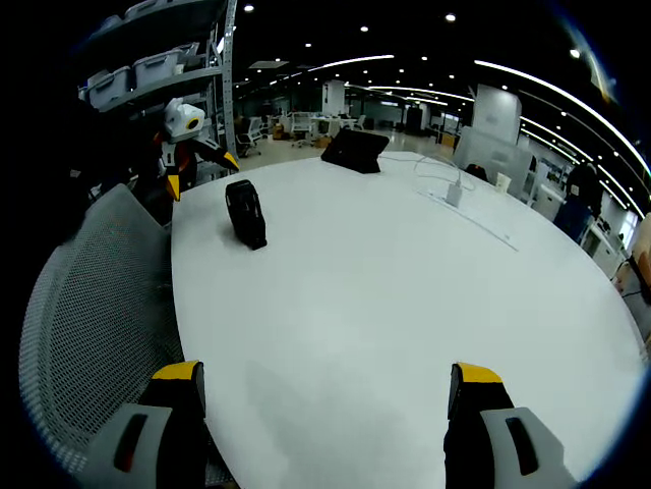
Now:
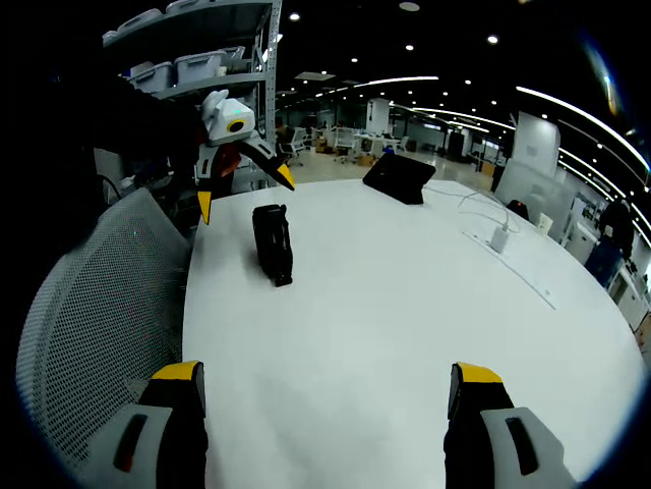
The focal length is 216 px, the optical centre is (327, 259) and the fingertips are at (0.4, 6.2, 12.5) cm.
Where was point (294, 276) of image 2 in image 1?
[268, 240]
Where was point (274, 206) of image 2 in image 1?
[243, 181]
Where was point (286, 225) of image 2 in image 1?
[256, 195]
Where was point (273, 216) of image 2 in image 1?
[243, 189]
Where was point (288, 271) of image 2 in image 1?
[262, 235]
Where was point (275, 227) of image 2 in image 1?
[246, 198]
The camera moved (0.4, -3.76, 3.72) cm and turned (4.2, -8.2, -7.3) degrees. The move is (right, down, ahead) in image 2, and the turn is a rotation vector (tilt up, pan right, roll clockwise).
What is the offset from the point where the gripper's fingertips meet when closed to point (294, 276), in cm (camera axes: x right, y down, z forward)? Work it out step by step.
In image 1: (268, 240)
Lens distortion: small
Corrected for the turn = (268, 240) rotated by (-4.2, 8.2, 7.3) degrees = (302, 251)
Parallax in y = 251 - 276 = -25 px
Pixels from centre = 251 - 259 = -8 px
Depth = (focal length * move down - pixels from centre * move ahead) / parallax = (216 * (-3.76) - (-8) * 3.72) / (-25) = (-812.16 - (-29.76)) / (-25) = -782.4 / (-25) = 31.3 cm
Right of the camera = (x - centre x) * depth / focal length = (294 - 327) * 31.3 / 216 = -4.8 cm
Down from the camera = (y - centre y) * depth / focal length = (276 - 259) * 31.3 / 216 = 2.5 cm
From the fingertips = (right, down, depth) - fingertips = (-4.8, 2.5, 31.3) - (0.4, 6.2, 12.5) = (-5.2, -3.7, 18.8) cm
Between the fingers? no
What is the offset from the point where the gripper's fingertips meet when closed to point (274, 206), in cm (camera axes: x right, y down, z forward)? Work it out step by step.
In image 1: (243, 181)
Lens distortion: too large to triangulate
Estimated depth ~ 28.8 cm
Right of the camera ~ -7.4 cm
Down from the camera ~ -7.4 cm
From the fingertips = (right, down, depth) - fingertips = (-7.4, -7.4, 28.8) - (0.4, 6.2, 12.5) = (-7.8, -13.6, 16.3) cm
Between the fingers? no
